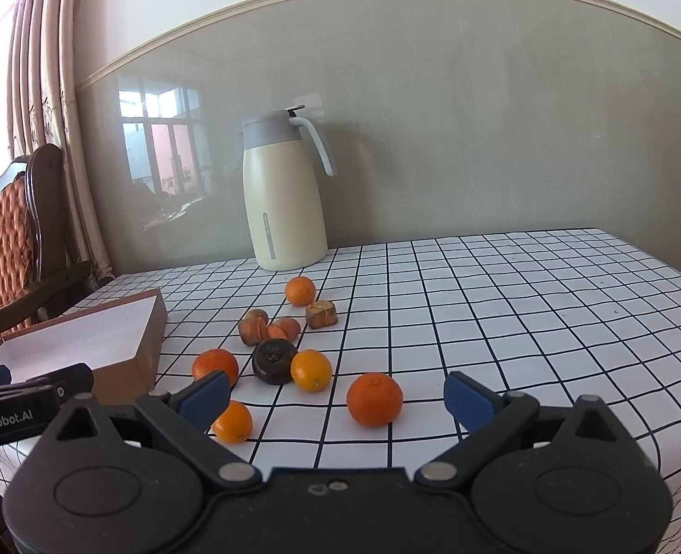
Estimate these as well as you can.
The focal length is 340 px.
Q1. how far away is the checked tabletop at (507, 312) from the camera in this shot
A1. The checked tabletop at (507, 312) sits about 34.0 centimeters away.

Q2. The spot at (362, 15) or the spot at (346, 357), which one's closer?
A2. The spot at (346, 357) is closer.

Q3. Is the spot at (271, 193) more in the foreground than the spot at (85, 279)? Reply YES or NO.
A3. YES

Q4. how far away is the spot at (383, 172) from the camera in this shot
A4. Maybe 63.5 centimeters.

